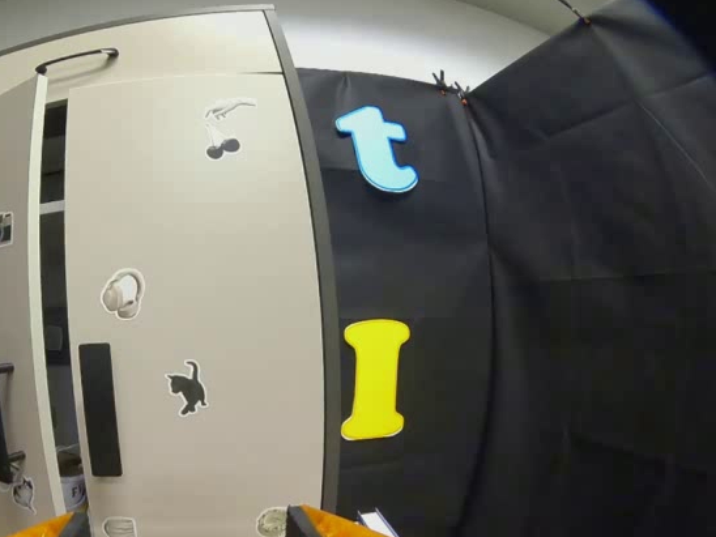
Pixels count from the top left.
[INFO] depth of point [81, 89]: 39cm.
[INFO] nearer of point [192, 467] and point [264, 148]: Point [192, 467].
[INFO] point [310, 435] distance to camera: 39cm.
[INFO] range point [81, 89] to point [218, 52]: 18cm.
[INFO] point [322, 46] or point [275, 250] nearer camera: Point [275, 250].
